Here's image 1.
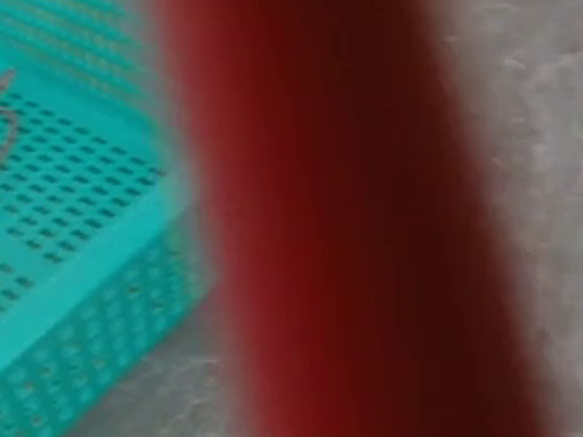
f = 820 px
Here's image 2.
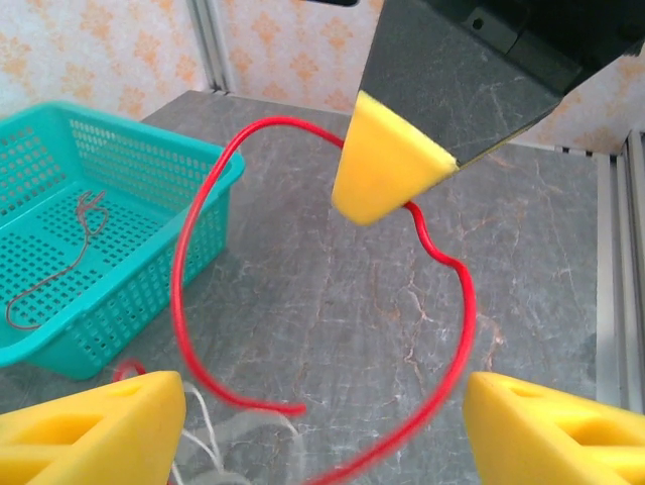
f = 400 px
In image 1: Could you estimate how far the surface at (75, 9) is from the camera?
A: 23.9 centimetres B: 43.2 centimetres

B

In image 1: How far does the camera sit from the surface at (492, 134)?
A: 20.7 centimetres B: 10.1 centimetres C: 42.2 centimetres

C

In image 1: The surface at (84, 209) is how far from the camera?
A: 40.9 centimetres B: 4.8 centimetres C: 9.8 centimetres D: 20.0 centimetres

A

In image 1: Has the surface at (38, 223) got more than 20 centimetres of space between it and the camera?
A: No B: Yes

B

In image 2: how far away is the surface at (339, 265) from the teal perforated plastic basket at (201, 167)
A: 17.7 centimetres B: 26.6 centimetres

A

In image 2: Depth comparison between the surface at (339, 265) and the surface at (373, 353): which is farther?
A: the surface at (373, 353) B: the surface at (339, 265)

B

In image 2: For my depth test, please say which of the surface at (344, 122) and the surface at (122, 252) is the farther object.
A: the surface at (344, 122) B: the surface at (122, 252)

A

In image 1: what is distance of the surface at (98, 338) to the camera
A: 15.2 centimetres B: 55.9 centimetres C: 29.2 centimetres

C

